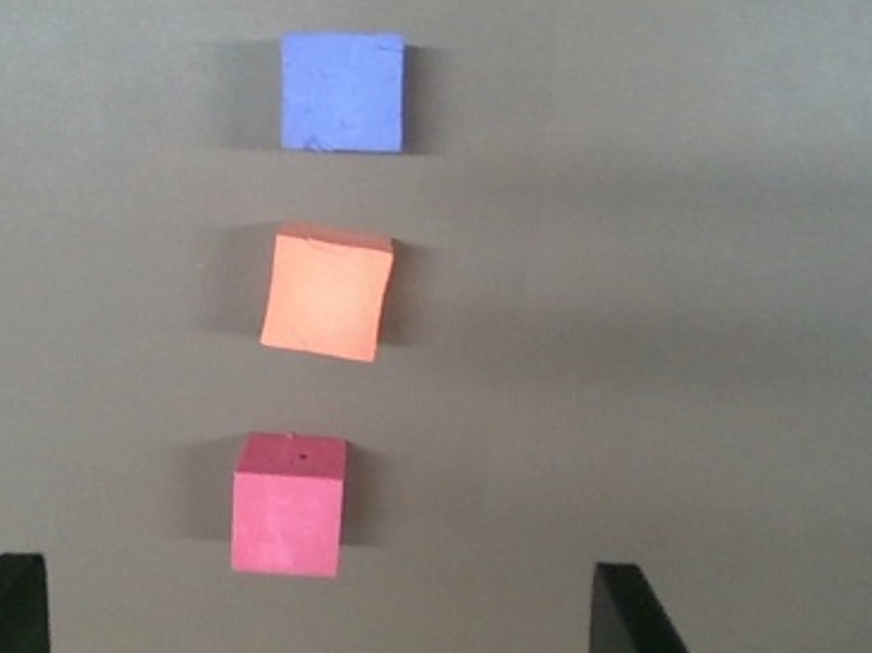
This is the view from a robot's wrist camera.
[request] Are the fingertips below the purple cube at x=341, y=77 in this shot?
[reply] Yes.
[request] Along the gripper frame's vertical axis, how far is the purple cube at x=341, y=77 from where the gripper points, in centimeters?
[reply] Move 13 cm up.
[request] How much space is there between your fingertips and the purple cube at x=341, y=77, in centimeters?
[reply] Something like 34 cm.
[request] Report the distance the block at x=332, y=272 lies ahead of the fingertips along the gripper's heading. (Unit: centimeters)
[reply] About 33 cm.
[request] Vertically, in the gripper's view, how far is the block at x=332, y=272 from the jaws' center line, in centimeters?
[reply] Just 3 cm up.
